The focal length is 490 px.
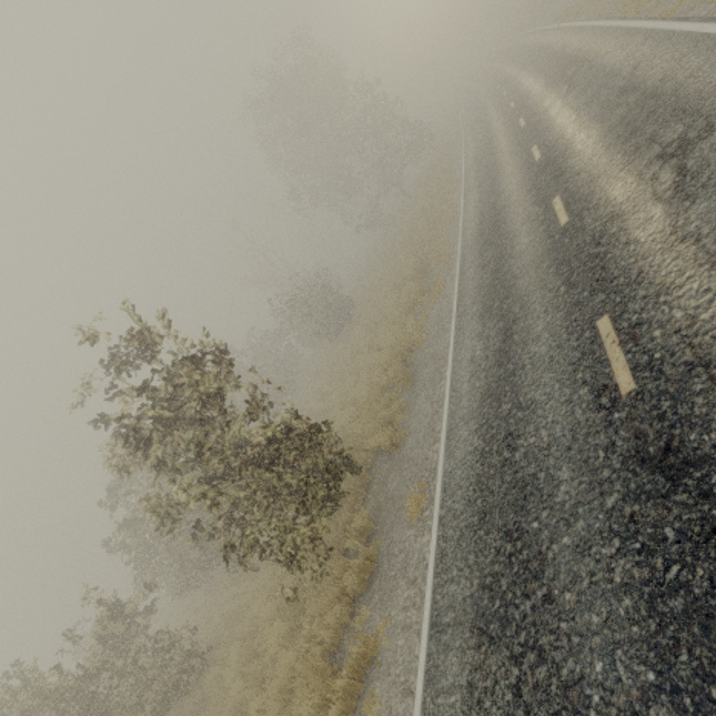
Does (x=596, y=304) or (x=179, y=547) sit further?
(x=179, y=547)

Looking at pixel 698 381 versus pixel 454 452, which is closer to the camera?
pixel 698 381

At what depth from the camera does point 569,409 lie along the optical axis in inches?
226

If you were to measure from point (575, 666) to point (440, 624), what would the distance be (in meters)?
2.30

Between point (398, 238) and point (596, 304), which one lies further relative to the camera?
point (398, 238)

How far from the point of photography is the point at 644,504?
4.06 m

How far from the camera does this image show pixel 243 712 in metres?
10.6

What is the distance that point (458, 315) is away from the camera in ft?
39.3

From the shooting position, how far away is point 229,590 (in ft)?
57.8

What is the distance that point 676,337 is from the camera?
4800mm

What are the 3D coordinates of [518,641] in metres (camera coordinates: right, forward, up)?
(1.53, 4.54, -2.68)

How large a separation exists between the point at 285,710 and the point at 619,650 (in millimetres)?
6977

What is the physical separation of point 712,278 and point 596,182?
4.62 meters

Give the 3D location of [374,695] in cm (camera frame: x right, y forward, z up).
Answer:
(24, 663, -458)

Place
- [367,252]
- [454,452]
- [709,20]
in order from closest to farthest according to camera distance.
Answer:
[454,452], [709,20], [367,252]

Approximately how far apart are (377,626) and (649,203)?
7.44m

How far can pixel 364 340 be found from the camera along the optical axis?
2209 centimetres

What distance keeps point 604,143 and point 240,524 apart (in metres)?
10.3

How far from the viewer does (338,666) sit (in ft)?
26.2

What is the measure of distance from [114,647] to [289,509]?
30.3 feet

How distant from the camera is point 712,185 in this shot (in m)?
5.69

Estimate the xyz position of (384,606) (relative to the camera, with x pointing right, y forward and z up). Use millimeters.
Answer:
(449, 7715, -3922)

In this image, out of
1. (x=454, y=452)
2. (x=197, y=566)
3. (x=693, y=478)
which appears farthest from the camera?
(x=197, y=566)
